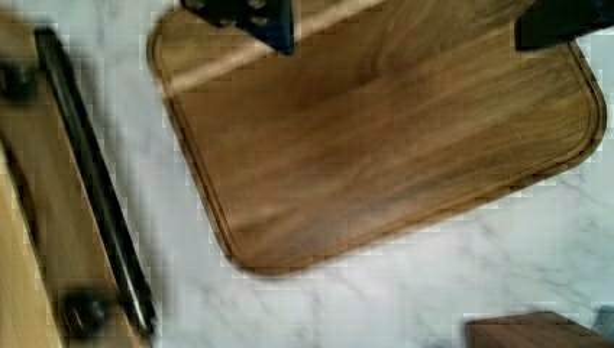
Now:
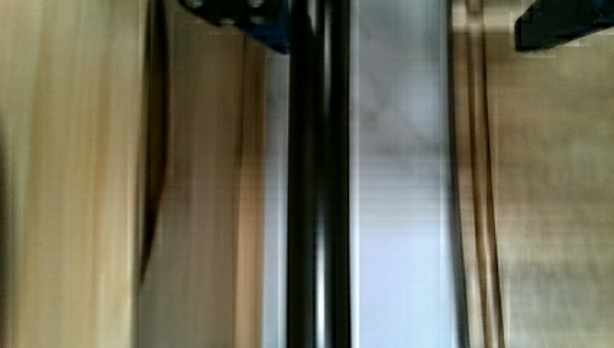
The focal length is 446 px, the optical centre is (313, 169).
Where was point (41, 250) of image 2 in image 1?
out of view
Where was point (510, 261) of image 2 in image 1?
[221, 190]
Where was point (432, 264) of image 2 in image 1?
[196, 205]
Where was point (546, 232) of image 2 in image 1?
[231, 171]
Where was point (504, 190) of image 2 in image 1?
[208, 160]
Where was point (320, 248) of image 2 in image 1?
[107, 214]
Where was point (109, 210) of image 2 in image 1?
[16, 226]
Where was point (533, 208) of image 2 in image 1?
[222, 163]
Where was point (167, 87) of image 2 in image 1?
[24, 179]
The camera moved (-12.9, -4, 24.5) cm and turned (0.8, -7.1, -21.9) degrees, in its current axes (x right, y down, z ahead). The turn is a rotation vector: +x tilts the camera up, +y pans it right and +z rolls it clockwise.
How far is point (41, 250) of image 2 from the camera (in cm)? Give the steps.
Match in image 1: out of view, so can't triangulate
Estimated depth ≈ 11.1 cm
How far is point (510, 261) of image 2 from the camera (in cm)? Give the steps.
Match in image 1: (221, 190)
Lens distortion: small
Corrected for the turn = (221, 190) rotated by (-0.8, 7.1, 21.9) degrees = (274, 171)
Parallax in x = 274 - 510 = -236 px
Pixels from centre = 274 - 313 = -39 px
Depth = (focal length · move right - pixels from centre · move ahead) / parallax = (446 · (-12.9) - (-39) · 24.5) / (-236) = (-5753.4 - (-955.5)) / (-236) = -4797.9 / (-236) = 20.3 cm
